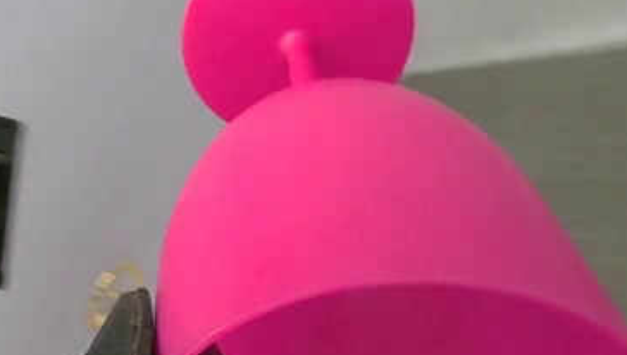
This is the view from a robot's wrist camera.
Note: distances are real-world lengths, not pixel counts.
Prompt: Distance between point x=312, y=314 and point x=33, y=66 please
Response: Approx. 75.8 cm.

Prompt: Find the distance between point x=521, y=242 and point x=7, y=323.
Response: Approx. 80.6 cm.

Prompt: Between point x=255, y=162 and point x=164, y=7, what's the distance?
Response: Approx. 86.0 cm.

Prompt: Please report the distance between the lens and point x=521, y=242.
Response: Approx. 10.6 cm.

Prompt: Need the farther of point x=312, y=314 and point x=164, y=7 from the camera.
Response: Point x=164, y=7.

